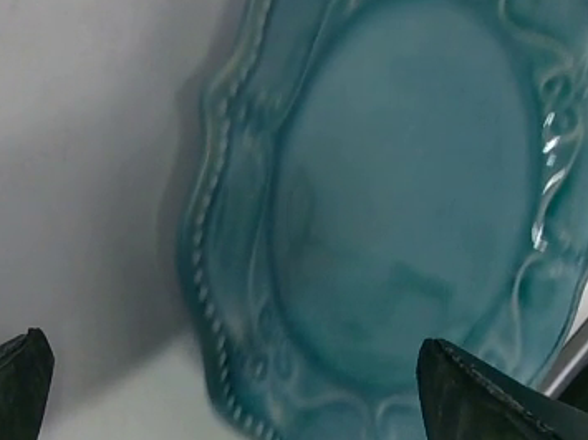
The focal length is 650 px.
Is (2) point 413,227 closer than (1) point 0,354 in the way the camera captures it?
No

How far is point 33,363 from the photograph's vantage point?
135mm

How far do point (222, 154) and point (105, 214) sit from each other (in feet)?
0.110

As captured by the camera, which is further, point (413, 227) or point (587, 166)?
point (587, 166)

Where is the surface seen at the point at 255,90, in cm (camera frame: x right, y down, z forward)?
(-0.9, -3.1, 15.7)

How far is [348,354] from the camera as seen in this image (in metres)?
0.212

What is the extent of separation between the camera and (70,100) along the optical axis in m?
0.149

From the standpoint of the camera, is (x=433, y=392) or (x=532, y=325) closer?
(x=433, y=392)

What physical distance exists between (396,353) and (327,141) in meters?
0.083

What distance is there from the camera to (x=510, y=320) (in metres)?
0.263

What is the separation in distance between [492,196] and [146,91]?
14.6cm

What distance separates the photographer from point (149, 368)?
0.173m

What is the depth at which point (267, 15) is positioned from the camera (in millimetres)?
154

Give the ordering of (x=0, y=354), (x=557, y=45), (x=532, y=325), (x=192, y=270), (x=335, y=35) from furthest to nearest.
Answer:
(x=532, y=325) → (x=557, y=45) → (x=335, y=35) → (x=192, y=270) → (x=0, y=354)

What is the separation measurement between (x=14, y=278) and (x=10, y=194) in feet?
0.064

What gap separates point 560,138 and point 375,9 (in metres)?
0.111

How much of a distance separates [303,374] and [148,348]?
0.049 metres

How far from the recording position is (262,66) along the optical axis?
0.513 feet

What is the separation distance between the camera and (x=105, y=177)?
15.7cm

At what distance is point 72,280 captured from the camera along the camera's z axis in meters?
0.155

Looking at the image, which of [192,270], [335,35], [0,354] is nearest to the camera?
[0,354]

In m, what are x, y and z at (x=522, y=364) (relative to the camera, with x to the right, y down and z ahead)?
(0.092, 0.058, 0.261)

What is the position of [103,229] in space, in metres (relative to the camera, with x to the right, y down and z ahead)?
(-0.047, 0.002, 0.158)
